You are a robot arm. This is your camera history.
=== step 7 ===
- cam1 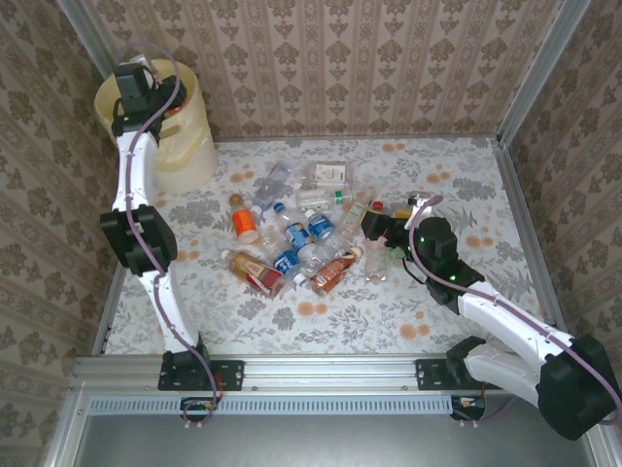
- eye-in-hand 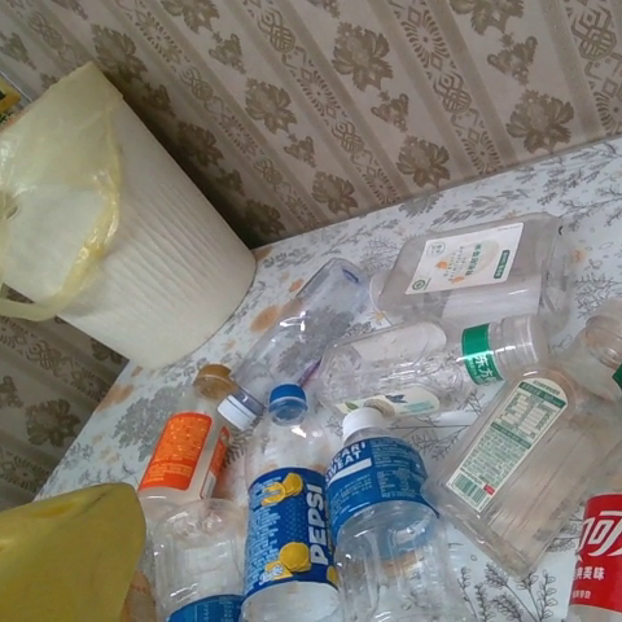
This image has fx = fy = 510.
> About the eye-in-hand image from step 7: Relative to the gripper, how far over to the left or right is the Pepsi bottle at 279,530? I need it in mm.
65 millimetres to the left
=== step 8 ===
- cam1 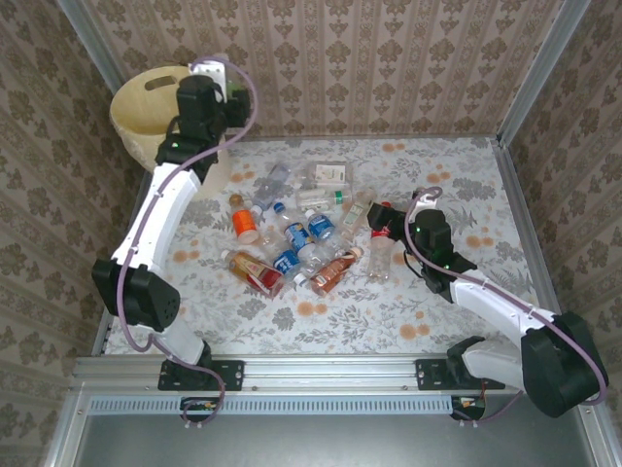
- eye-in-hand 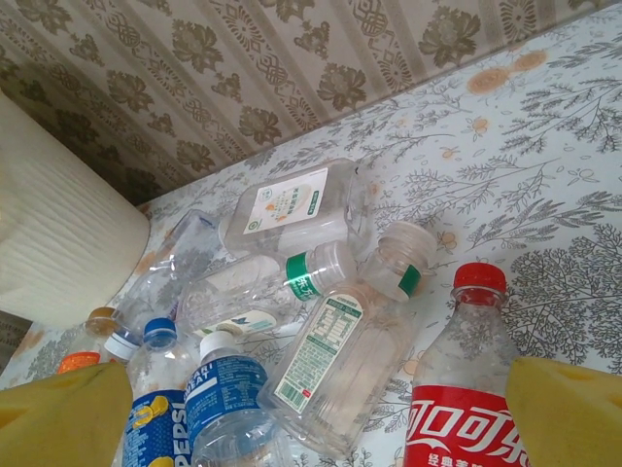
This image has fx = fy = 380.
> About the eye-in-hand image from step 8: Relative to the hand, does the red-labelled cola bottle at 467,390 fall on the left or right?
Right
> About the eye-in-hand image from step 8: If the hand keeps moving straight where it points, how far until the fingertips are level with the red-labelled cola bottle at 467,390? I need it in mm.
Around 60 millimetres
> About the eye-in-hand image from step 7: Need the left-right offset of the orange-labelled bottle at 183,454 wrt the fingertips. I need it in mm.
167 millimetres to the left
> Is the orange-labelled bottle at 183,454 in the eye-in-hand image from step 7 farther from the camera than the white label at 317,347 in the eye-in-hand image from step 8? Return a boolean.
True
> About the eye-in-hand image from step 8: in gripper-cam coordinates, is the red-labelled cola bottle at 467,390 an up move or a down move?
Down
